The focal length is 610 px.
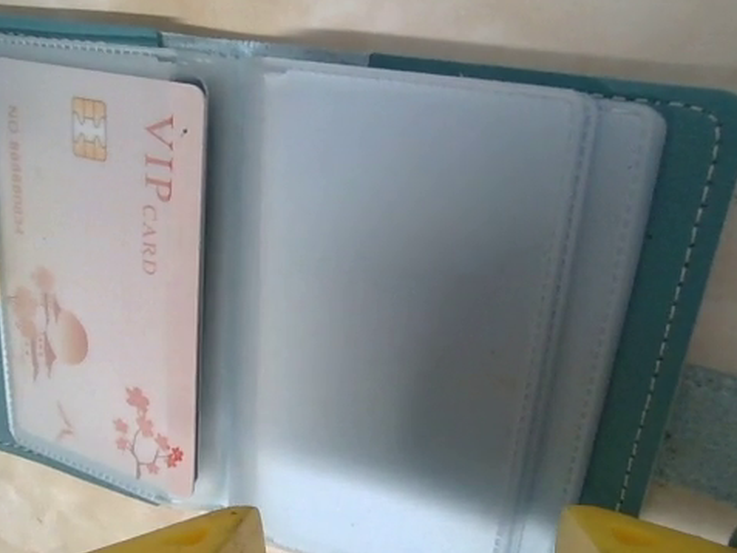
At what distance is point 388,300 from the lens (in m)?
0.107

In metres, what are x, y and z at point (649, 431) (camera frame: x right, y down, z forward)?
(0.048, 0.027, 0.100)

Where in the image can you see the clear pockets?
(407,331)

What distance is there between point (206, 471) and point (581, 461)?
0.271 ft

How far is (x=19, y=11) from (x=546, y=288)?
12.6 cm

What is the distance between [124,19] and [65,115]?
2.3cm

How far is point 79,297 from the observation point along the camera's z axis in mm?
140

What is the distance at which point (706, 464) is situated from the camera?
3.85 inches

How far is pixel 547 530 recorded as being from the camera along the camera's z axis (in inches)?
4.24

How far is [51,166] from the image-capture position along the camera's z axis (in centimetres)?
13.5

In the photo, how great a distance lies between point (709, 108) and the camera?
0.087m

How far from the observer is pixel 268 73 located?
10.9 cm

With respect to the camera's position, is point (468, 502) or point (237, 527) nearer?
point (237, 527)

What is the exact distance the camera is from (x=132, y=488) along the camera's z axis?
5.90 inches

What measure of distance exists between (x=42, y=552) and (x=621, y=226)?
0.615 feet

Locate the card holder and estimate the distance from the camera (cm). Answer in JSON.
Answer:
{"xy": [685, 238], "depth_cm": 9.2}

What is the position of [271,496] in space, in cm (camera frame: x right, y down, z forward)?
(-2.1, 4.8, 13.0)

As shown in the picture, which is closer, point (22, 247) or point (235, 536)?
point (235, 536)

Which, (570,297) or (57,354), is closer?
(570,297)
